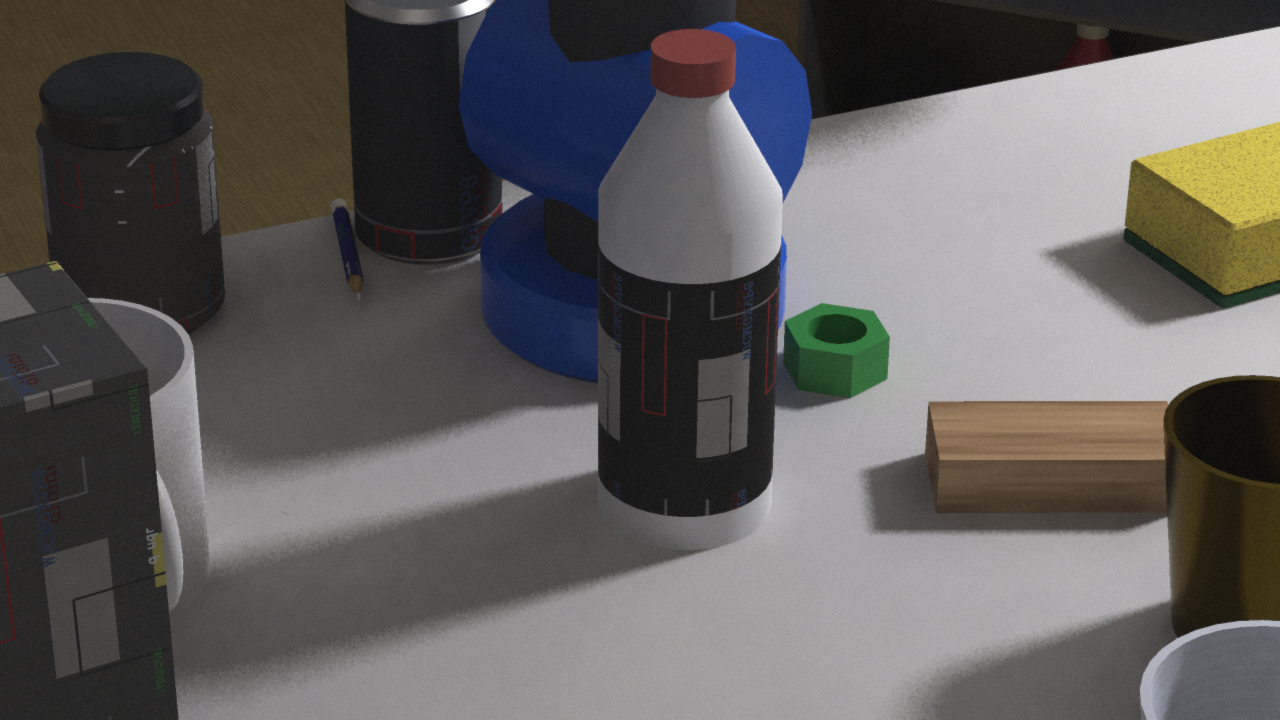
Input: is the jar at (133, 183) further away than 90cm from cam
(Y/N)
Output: Y
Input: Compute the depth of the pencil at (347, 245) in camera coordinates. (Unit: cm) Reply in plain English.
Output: Depth: 129.4cm.
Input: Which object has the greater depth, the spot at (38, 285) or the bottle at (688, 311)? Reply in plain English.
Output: My answer is the bottle at (688, 311).
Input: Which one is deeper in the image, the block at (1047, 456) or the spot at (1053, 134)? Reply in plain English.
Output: Farther: the spot at (1053, 134)
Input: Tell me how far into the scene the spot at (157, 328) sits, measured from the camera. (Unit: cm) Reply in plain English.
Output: Maybe 106.9cm.
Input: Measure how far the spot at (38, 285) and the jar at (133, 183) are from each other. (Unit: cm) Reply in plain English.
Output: 32.0cm or so.
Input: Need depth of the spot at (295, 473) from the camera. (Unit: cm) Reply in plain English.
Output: 114.7cm.
